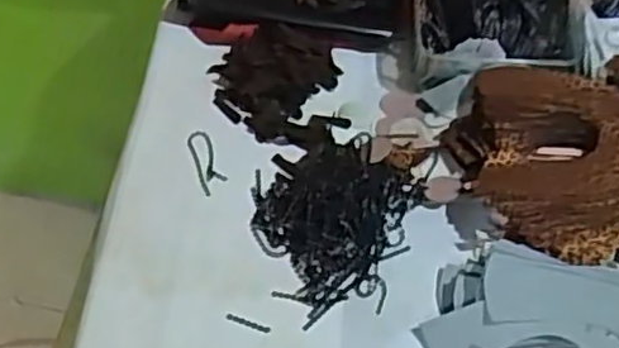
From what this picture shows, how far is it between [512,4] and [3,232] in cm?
115.7

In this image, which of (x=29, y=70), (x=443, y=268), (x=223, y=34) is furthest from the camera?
(x=29, y=70)

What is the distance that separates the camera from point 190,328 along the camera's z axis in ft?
2.113

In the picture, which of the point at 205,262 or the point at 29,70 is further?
the point at 29,70

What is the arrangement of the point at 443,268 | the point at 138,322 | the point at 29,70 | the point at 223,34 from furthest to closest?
1. the point at 29,70
2. the point at 223,34
3. the point at 443,268
4. the point at 138,322

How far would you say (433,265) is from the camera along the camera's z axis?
724mm

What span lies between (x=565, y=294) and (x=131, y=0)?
813mm

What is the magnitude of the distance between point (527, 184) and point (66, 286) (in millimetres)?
1047

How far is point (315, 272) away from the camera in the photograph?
2.271ft

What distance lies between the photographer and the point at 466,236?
2.465 feet

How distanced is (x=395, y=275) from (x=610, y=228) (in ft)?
0.616

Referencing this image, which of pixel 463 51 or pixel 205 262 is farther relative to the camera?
pixel 463 51

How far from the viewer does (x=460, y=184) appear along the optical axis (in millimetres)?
763

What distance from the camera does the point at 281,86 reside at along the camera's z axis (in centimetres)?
78.7

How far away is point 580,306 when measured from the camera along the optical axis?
65.0 centimetres

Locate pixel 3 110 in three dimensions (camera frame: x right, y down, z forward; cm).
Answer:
(-57.6, -11.9, 137.3)

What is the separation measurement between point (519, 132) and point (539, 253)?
125 mm

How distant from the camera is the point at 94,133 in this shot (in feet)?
4.624

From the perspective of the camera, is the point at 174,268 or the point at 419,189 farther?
the point at 419,189

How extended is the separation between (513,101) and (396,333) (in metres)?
0.252

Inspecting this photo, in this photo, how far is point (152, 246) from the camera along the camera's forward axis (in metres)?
0.677

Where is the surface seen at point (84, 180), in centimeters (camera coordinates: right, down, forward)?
(-45.2, 1.3, 148.4)

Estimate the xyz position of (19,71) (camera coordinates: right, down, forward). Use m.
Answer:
(-0.517, -0.183, 1.305)
